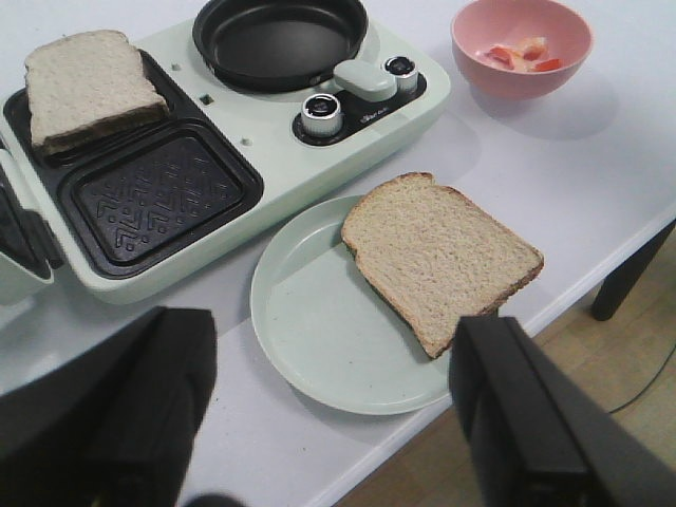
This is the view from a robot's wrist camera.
1. What's the depth of the spot at pixel 274,219 in this frame?
The camera depth at the spot at pixel 274,219 is 411 mm.
2. What's the depth of the spot at pixel 192,392 in this frame?
The camera depth at the spot at pixel 192,392 is 97 mm.
3. What's the depth of the spot at pixel 241,90 in this frame?
The camera depth at the spot at pixel 241,90 is 467 mm.
4. What's the depth of the spot at pixel 341,281 in this frame?
The camera depth at the spot at pixel 341,281 is 416 mm.
5. What's the depth of the spot at pixel 653,318 in this frame?
The camera depth at the spot at pixel 653,318 is 1284 mm.
6. What's the depth of the spot at pixel 277,21 in this frame?
The camera depth at the spot at pixel 277,21 is 538 mm.
7. Tell me the distance from the viewpoint to the spot at pixel 152,268.
As far as I can tell, the spot at pixel 152,268 is 356 mm from the camera.
8. How far would I have to move to get from the spot at pixel 152,268 to the spot at pixel 274,219 in a straight line?
Measured in 3D, the distance from the spot at pixel 152,268 to the spot at pixel 274,219 is 100 mm.
